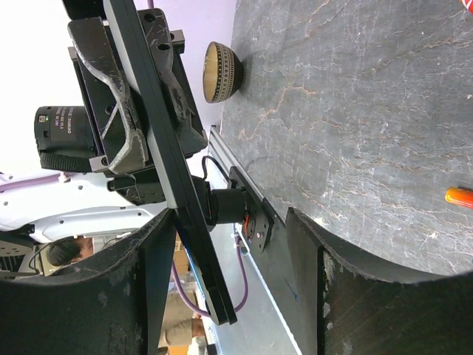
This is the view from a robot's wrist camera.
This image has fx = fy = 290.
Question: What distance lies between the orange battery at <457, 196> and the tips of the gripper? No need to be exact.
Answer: 147 millimeters

